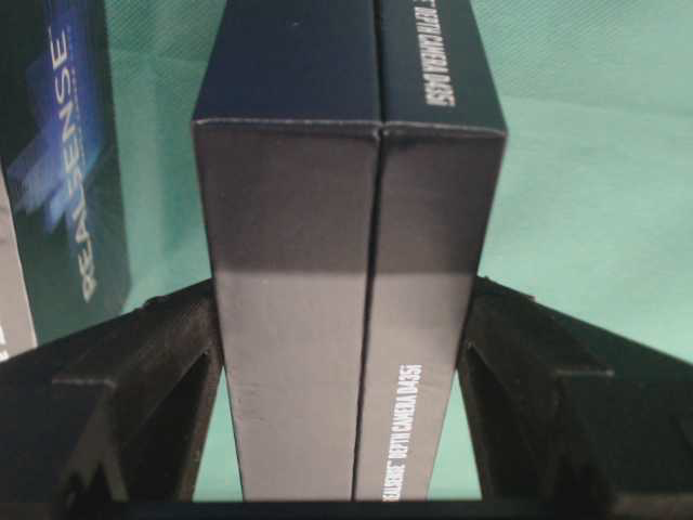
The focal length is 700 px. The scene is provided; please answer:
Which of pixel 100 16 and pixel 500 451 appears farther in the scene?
pixel 100 16

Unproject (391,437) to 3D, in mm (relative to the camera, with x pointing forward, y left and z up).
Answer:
(155, -11, -37)

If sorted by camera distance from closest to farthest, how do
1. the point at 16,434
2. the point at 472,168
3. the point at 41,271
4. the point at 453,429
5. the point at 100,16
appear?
the point at 16,434 < the point at 472,168 < the point at 41,271 < the point at 100,16 < the point at 453,429

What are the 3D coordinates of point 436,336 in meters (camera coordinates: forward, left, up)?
(0.136, -0.018, -0.013)

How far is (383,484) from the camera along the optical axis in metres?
0.167

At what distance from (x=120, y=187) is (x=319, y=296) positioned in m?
0.153

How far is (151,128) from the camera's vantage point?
24.6 cm

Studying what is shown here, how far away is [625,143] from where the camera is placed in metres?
0.249

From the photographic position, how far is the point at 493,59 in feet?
0.766

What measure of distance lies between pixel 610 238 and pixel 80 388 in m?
0.225

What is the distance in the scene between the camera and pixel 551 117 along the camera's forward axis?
24.4 cm

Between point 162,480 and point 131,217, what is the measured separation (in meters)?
0.160

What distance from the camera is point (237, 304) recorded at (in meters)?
0.127

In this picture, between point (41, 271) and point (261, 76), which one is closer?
point (261, 76)

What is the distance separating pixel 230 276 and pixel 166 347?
16 mm

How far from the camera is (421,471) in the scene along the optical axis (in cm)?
16.3

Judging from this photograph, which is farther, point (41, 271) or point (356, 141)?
point (41, 271)

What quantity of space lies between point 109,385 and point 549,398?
0.202 ft

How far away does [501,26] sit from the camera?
228 mm

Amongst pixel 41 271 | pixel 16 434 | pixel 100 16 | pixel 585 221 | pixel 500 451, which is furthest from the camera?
pixel 585 221

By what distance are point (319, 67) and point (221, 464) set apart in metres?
0.262

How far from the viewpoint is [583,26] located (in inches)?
8.98

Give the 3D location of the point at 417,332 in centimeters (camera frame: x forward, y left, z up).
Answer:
(13.5, -1.4, -1.2)
